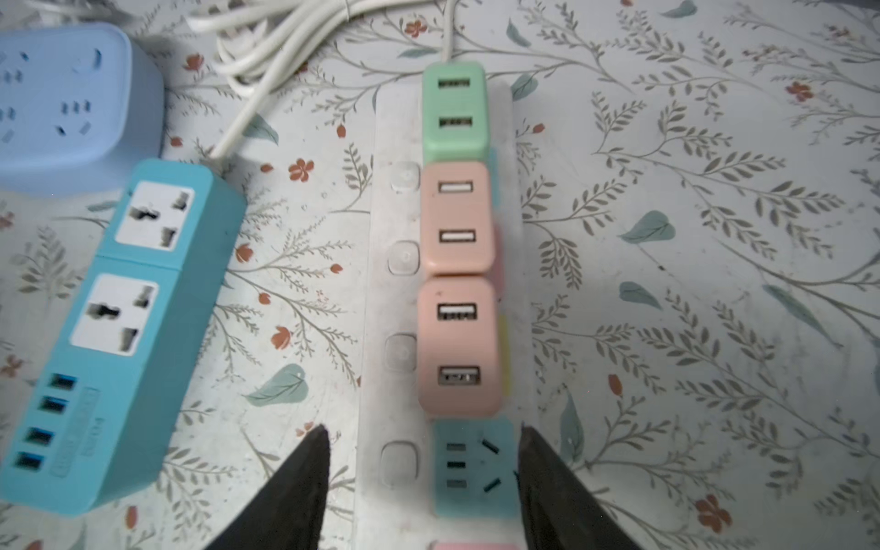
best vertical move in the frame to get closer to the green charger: up
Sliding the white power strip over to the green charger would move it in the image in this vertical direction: up.
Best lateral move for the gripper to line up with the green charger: right.
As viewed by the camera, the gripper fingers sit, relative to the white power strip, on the right.
